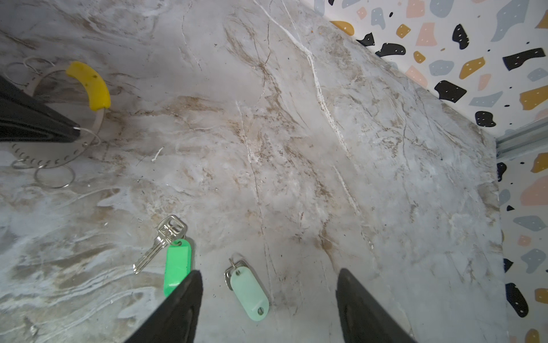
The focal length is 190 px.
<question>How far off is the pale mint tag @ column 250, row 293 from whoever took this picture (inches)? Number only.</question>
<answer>7.4</answer>
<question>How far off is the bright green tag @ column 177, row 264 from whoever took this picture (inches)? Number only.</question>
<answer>7.1</answer>
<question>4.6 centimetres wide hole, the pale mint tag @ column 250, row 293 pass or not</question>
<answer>yes</answer>
